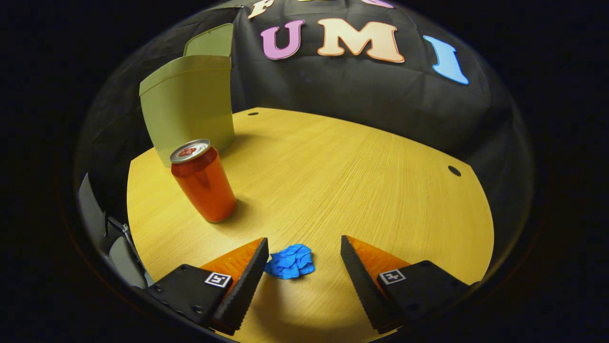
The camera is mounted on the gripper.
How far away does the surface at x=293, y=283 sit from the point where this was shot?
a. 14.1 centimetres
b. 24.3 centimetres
a.
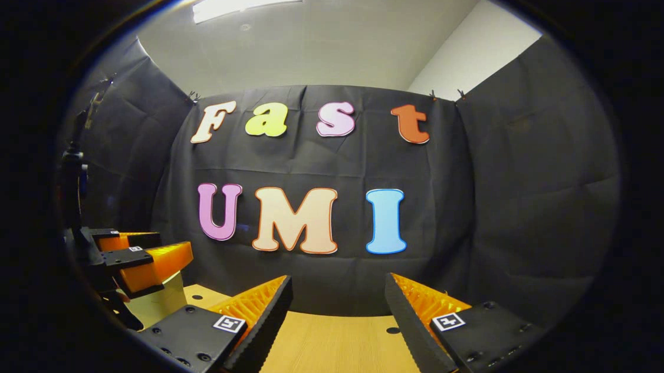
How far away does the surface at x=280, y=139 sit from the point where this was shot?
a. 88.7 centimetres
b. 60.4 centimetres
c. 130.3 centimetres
a.
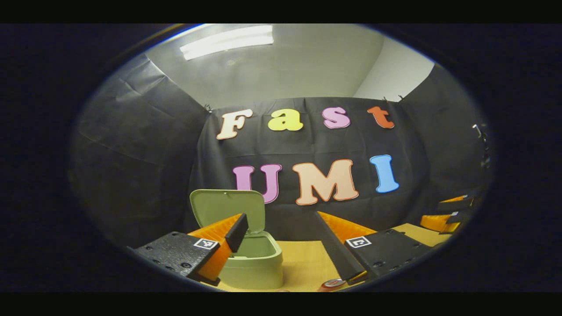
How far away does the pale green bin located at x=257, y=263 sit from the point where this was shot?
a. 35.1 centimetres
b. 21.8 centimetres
b.
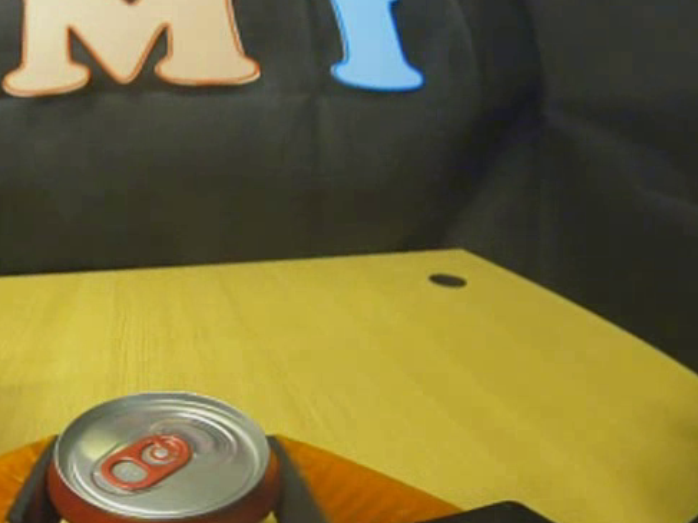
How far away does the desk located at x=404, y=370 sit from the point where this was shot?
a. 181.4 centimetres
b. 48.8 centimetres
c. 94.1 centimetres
b.
